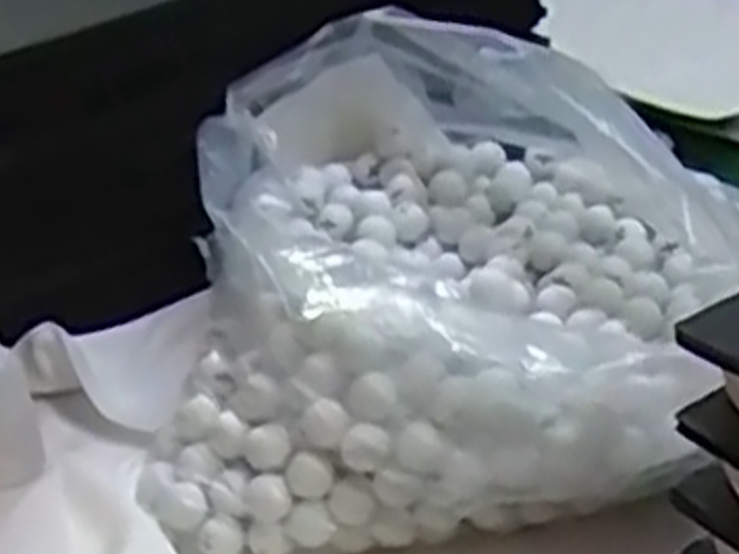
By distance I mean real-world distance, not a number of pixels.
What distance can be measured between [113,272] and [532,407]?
0.761 ft

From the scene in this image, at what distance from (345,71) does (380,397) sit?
20.7cm

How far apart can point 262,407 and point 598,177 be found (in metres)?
0.189

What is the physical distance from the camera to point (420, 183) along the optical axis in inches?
22.89

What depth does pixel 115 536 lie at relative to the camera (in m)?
0.432

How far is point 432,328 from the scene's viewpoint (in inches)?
16.98

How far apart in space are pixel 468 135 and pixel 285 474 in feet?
0.696

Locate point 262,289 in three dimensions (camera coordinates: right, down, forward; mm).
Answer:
(-37, 4, 466)

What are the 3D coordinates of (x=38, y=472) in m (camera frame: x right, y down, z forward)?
(-0.122, 0.072, 0.489)

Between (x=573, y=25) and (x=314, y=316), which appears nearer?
(x=314, y=316)

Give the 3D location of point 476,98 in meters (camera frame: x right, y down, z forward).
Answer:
(0.044, -0.074, 0.552)

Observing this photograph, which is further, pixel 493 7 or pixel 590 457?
pixel 493 7

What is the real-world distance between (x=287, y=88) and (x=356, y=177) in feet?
0.163

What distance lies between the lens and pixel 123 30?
54.1 centimetres

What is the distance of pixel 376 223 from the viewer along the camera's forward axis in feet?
1.828

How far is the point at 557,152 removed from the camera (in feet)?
1.924

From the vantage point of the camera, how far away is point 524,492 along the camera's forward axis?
42.8cm

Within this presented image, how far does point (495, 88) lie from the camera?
551 mm

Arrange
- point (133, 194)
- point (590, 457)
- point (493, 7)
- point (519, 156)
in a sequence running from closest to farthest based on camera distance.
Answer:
point (590, 457)
point (133, 194)
point (519, 156)
point (493, 7)

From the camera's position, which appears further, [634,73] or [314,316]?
[634,73]

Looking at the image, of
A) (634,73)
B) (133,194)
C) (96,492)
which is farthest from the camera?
(634,73)

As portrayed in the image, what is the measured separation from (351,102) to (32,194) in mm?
161

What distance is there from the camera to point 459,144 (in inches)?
23.60
